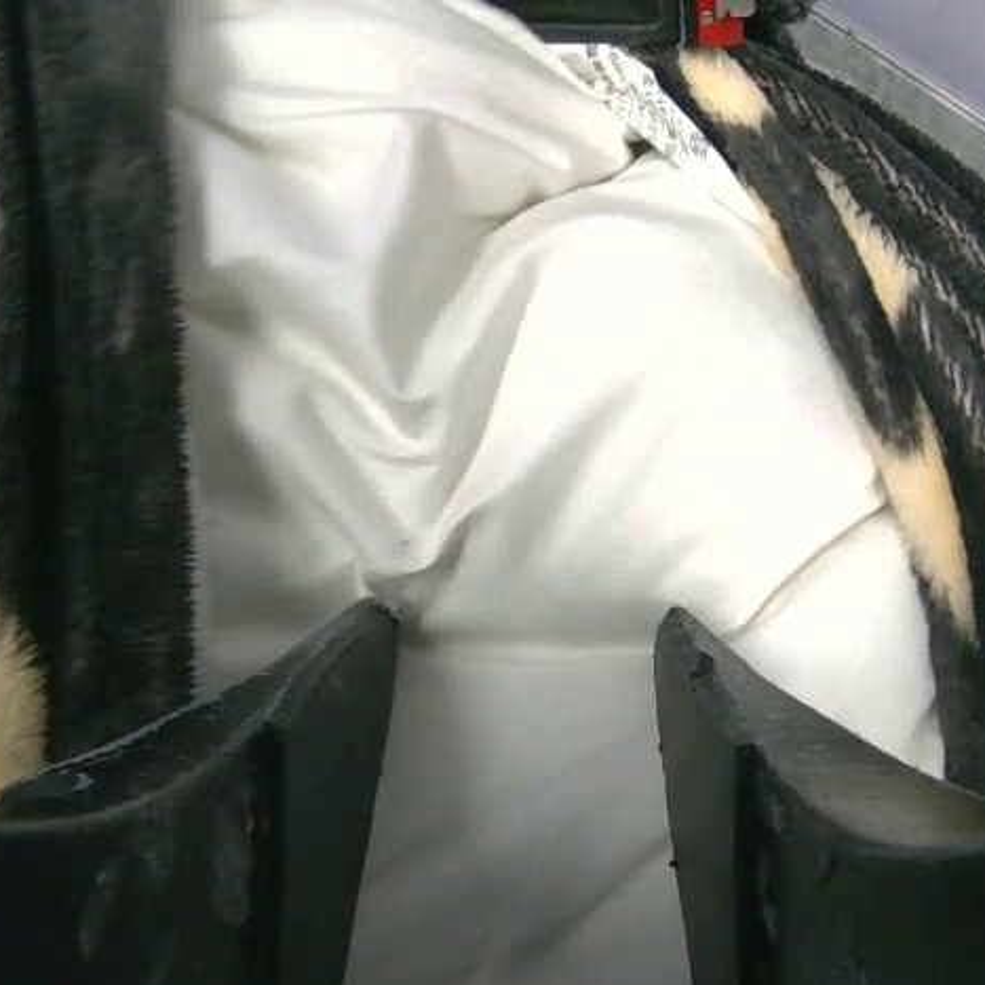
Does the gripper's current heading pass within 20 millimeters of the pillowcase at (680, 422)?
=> No.
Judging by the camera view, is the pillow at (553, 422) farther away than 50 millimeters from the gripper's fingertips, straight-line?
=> No.
